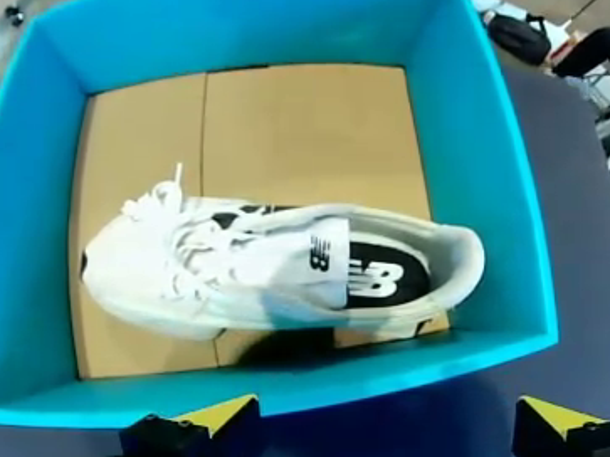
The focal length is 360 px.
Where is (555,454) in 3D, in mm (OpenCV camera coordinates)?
(60, 57, 59)

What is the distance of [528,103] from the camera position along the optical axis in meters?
0.381

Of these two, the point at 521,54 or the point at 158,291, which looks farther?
the point at 521,54

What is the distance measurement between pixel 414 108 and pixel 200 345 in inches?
11.94

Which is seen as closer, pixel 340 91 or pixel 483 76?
pixel 483 76

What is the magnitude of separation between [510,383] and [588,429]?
292 mm

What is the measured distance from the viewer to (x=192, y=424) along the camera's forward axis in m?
0.082

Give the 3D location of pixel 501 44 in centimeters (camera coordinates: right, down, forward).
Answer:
(91.8, -98.4, 142.8)

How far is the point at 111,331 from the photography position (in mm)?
274

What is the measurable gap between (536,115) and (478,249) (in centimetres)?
32.4

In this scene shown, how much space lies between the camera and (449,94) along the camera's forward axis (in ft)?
0.884

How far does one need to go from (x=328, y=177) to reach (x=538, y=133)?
0.286 metres

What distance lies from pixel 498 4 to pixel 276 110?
1912 mm

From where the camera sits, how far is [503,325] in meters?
0.215

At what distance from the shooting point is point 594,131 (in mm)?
387

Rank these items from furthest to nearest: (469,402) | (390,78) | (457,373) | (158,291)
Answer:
(390,78)
(469,402)
(158,291)
(457,373)

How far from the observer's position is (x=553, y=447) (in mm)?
60

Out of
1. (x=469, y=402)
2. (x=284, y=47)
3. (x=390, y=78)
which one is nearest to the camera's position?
(x=469, y=402)

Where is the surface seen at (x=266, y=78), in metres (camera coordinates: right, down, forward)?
(-0.046, -0.153, 0.340)

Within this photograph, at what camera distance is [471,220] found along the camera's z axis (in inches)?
9.99

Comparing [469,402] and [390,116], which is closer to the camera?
[469,402]

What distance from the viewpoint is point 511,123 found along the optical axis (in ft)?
0.651

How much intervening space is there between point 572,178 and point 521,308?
28.9 centimetres
